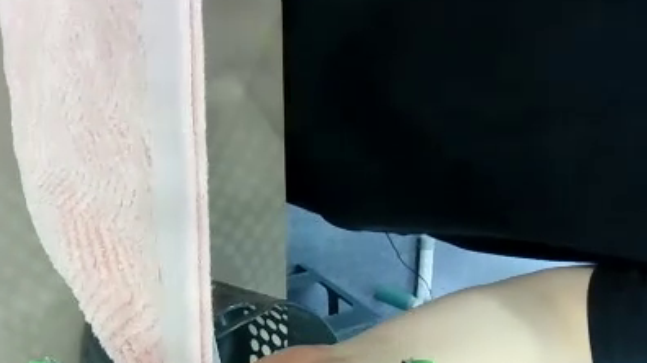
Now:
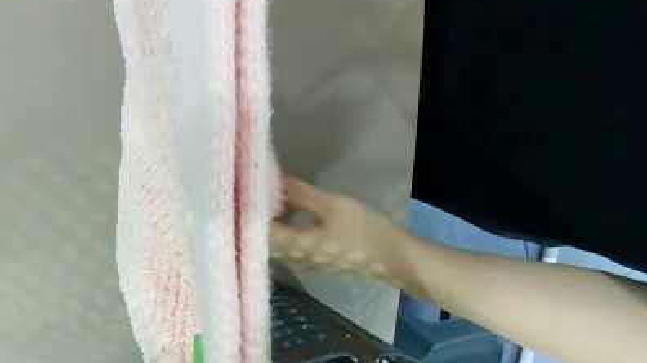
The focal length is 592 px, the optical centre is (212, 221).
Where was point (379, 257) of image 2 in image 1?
[262, 231]
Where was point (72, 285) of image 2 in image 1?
out of view
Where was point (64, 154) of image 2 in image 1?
out of view
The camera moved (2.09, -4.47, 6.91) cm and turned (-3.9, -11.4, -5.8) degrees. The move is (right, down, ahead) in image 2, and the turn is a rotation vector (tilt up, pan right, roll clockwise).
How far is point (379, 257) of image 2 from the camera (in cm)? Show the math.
Same point in image 1: (262, 231)
Lens distortion: small
Corrected for the turn = (262, 231) rotated by (3.9, 11.4, 5.8) degrees = (385, 202)
Disparity in y = 202 − 257 = -55 px
Pixels from centre = 202 − 221 = -19 px
Depth = (focal length × move down − pixels from centre × move ahead) ÷ disparity = (592 × (-4.47) − (-19) × 6.91) ÷ (-55) = (-2646.24 − (-131.29)) ÷ (-55) = -2514.95 ÷ (-55) = 45.7 cm
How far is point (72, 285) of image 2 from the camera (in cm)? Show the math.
Same point in image 1: out of view, so can't triangulate
Estimated depth ≈ 54.7 cm
